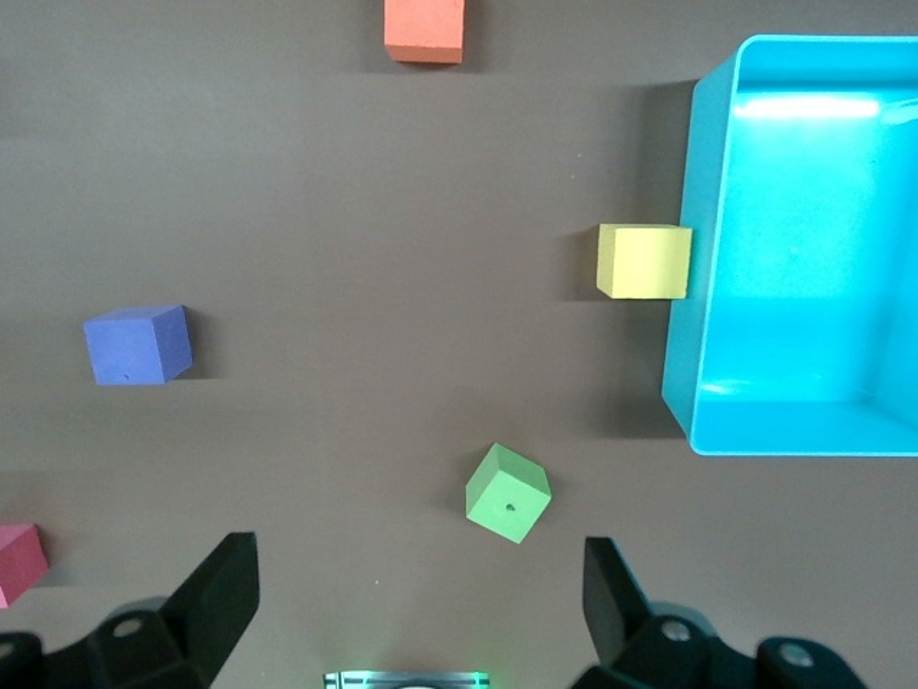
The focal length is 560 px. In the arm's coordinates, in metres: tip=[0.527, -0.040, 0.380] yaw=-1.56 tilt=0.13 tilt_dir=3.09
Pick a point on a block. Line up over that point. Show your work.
Block: pixel (508, 494)
Going straight down, the gripper lands at: (450, 310)
Error right in the picture ≈ 0.052 m
Error up in the picture ≈ -0.168 m
Picture right, in the arm's axes = (cos(yaw), sin(yaw)) = (cos(-1.56), sin(-1.56)) = (0.011, -1.000)
Picture up, in the arm's axes = (-sin(yaw), cos(yaw)) = (1.000, 0.011)
Move = error right × picture right + error up × picture up = 0.052 × (0.011, -1.000) + (-0.168) × (1.000, 0.011) = (-0.167, -0.054) m
Target = tip + move = (0.527, -0.040) + (-0.167, -0.054) = (0.360, -0.094) m
Distance to move = √((-0.167)² + (-0.054)²) = 0.176 m
Lined up before the move (within 0.02 m)? 0.176 ≥ 0.02, so no
